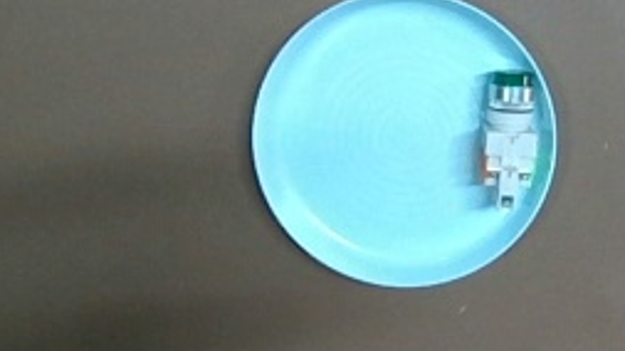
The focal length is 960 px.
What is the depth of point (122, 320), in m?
0.623
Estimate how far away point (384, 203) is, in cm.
60.6
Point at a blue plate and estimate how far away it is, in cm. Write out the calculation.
Location: (374, 95)
Edges: (253, 138), (554, 138)
Size in the image = 554 - 253 = 301 px
Actual size ≈ 18.5 cm
Distance = focal length × actual size / size in the image = 960 × 18.5 / 301 = 59.0 cm
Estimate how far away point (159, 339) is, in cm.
62.6
